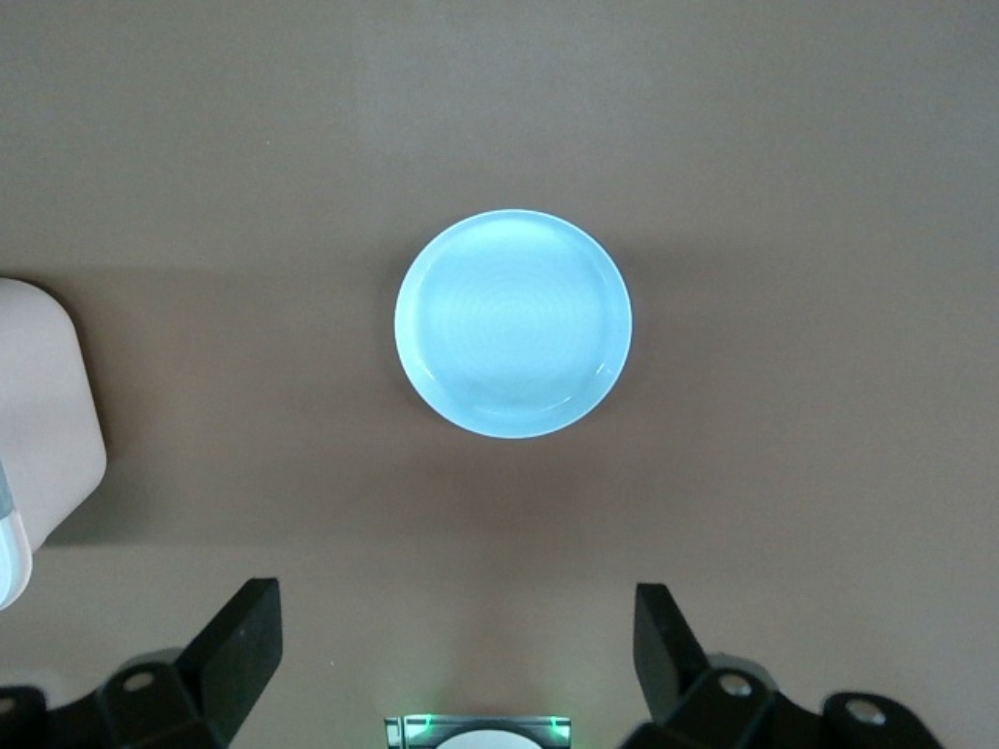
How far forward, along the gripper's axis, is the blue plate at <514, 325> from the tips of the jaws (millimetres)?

Close to 330 mm.

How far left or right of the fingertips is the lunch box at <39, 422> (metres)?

For the lunch box at <39, 422>: 0.316 m to the left.

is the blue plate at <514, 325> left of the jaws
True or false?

False.

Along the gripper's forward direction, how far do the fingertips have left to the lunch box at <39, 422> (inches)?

Close to 10.5 in.

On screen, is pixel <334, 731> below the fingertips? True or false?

True.

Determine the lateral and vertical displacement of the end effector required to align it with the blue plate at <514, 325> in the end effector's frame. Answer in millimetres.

To line the gripper up with the blue plate at <514, 325> in its own frame, it should move 22 mm to the right and 63 mm up.

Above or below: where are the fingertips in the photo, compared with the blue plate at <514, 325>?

In the photo, the fingertips are below the blue plate at <514, 325>.

